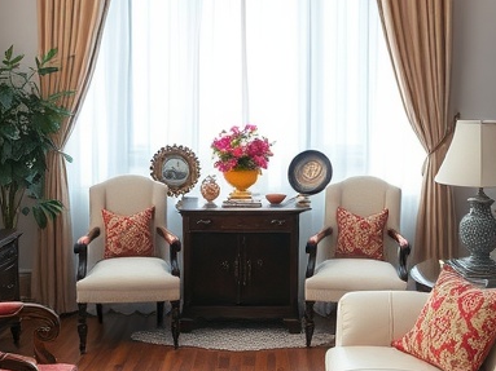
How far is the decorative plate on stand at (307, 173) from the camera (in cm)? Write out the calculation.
Opposite edges: (309, 149), (309, 197)
Real span: about 30.9 cm
Span in the image = 197 - 149 = 48 px
Focal length: about 1010 px
Distance from the camera = focal length * real span / span in the image = 1010 * 30.9 / 48 = 650.2 cm
